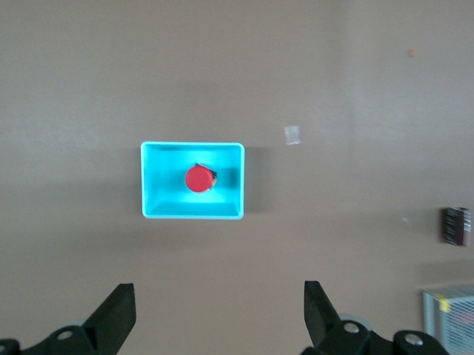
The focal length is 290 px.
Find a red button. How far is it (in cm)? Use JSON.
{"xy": [198, 178], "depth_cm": 39.7}
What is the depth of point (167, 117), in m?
0.465
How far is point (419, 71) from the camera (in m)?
0.462
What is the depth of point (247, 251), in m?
0.492
